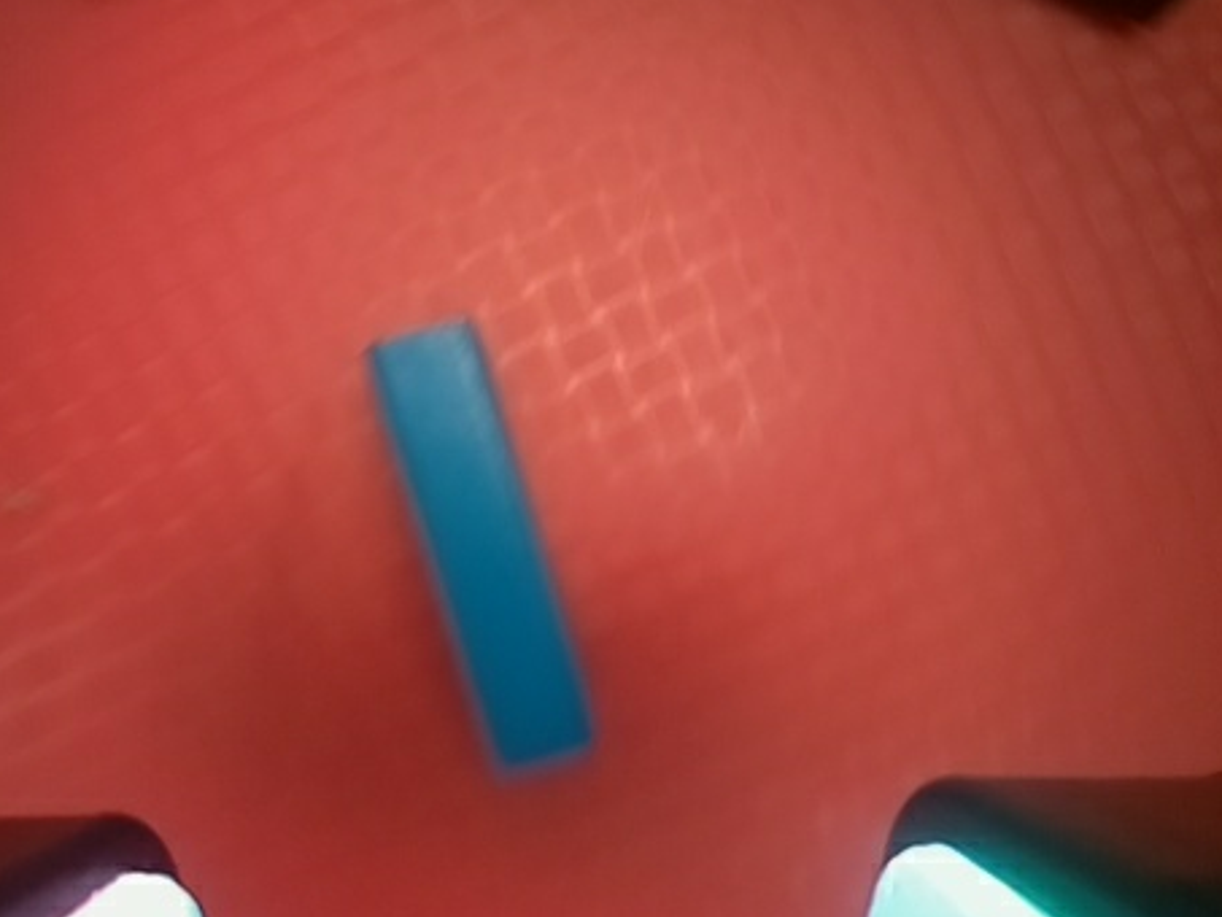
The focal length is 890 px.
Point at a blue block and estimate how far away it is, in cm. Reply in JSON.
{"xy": [478, 543], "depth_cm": 13.4}
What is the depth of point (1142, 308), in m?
0.154
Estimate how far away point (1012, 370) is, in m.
0.155
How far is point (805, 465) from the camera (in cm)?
15.6
